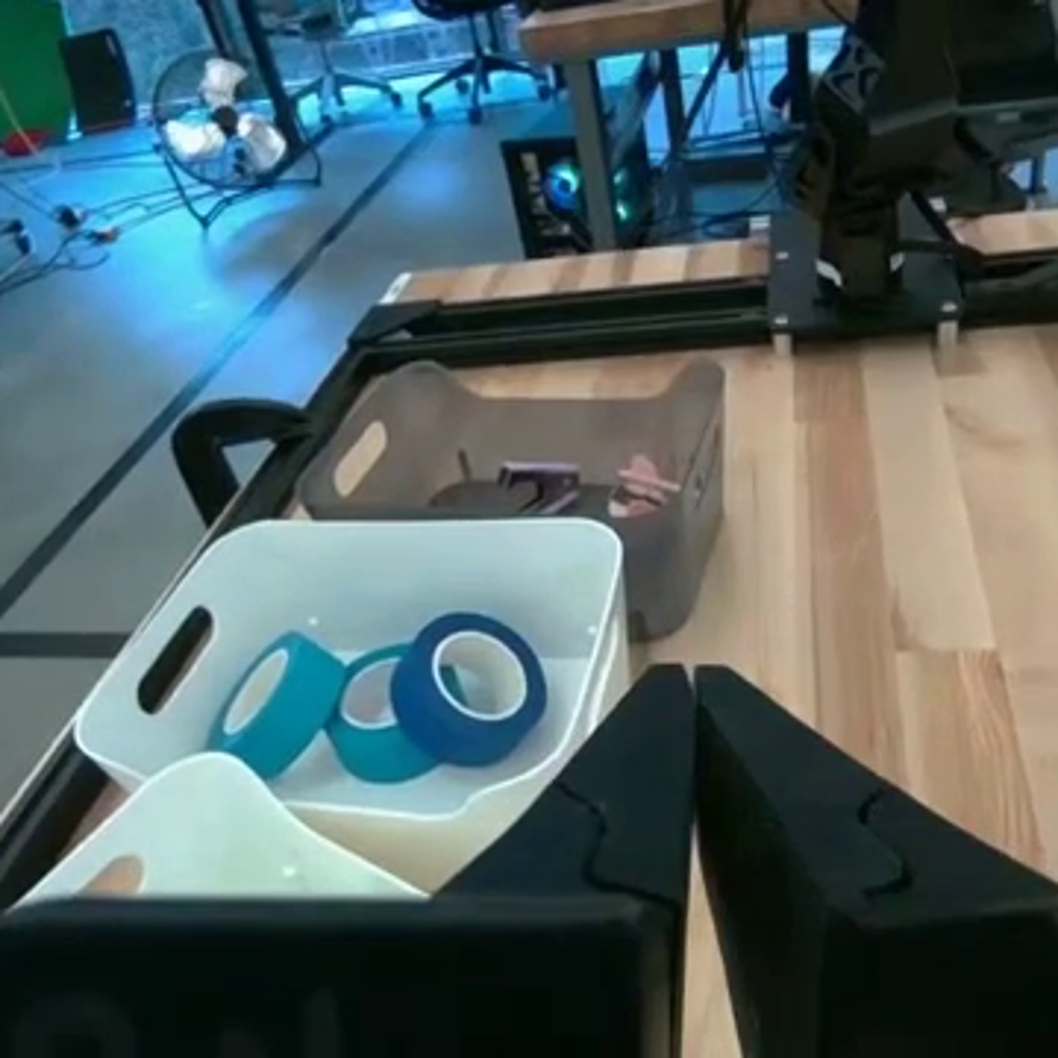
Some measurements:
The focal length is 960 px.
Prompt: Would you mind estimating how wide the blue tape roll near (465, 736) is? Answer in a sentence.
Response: That'd be about 6.2 centimeters.

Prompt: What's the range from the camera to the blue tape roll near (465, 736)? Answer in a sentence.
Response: It's 37.7 centimeters away.

